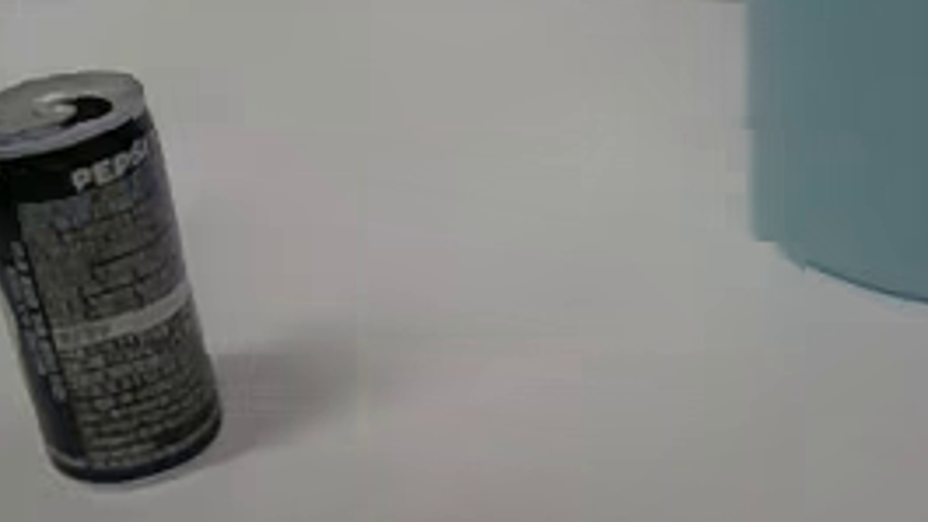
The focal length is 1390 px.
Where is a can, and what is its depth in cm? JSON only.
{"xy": [71, 201], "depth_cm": 34.2}
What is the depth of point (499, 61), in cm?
63.1
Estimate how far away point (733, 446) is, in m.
0.35
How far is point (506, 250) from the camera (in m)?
0.47
